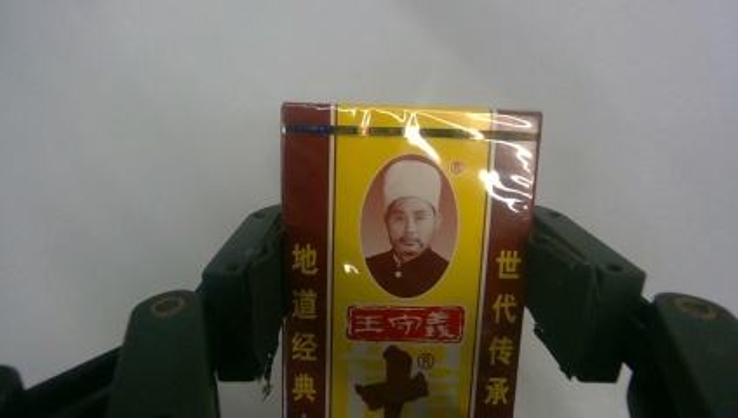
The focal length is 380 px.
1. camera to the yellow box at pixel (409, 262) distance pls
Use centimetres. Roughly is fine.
9 centimeters.
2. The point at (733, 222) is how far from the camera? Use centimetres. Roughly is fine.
13 centimeters.
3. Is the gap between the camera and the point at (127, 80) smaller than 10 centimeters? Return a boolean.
False
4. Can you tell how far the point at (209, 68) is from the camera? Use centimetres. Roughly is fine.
15 centimeters.
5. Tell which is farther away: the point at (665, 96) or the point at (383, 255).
The point at (665, 96).
